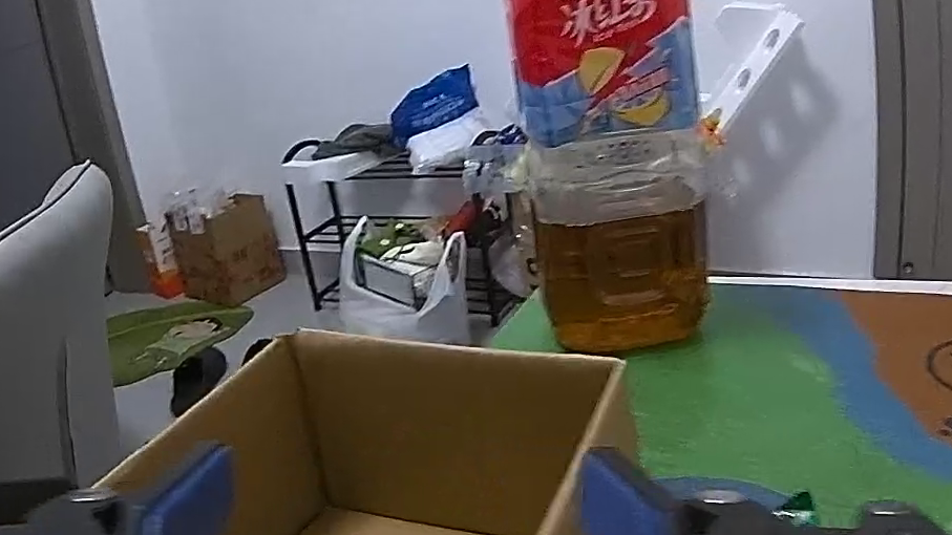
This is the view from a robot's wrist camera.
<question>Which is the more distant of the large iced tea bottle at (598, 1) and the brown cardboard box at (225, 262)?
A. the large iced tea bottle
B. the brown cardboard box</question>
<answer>B. the brown cardboard box</answer>
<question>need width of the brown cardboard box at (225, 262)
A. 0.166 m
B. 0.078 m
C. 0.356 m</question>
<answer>C. 0.356 m</answer>
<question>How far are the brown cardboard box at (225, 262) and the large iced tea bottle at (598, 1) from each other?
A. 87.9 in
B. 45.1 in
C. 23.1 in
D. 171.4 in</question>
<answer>A. 87.9 in</answer>
